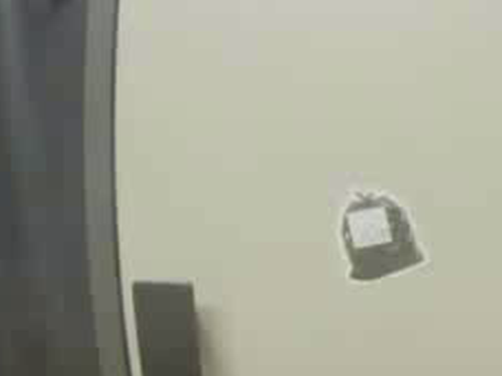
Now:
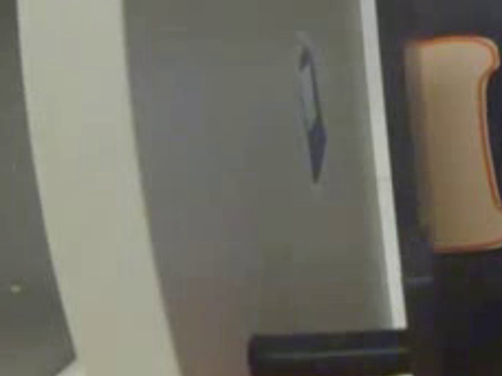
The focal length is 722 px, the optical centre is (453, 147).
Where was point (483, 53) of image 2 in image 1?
out of view
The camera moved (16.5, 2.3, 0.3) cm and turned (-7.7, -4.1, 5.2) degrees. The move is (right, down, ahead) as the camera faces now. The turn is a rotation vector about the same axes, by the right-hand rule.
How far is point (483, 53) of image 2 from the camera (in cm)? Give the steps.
In image 1: out of view, so can't triangulate
Estimated depth ≈ 83.0 cm
